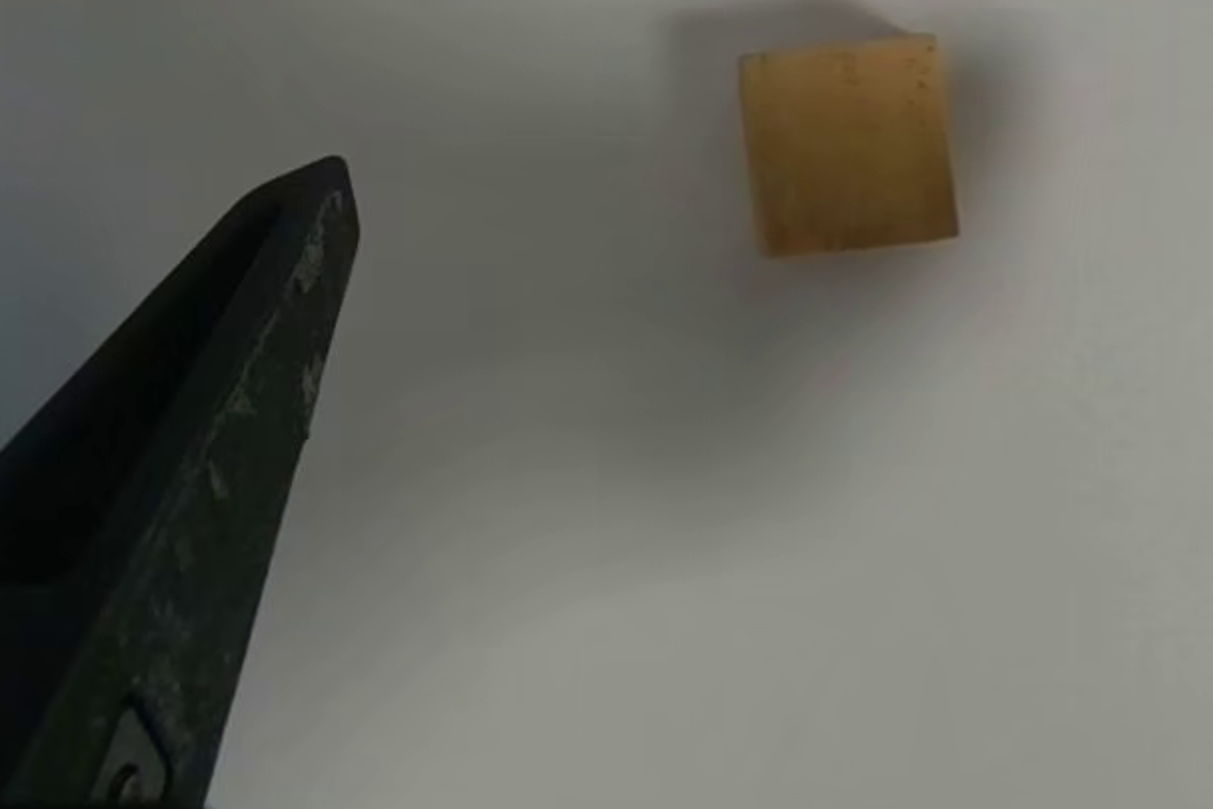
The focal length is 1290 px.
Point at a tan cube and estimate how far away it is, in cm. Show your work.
Location: (844, 102)
Opposite edges: (837, 47), (860, 248)
Size in pixels = √((860 - 837)² + (248 - 47)²) = 202 px
Real size ≈ 2.5 cm
Depth = focal length · real size / size in pixels = 1290 · 2.5 / 202 = 16.0 cm
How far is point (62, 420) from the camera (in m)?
0.085
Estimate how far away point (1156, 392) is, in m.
0.185
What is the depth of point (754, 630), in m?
0.194
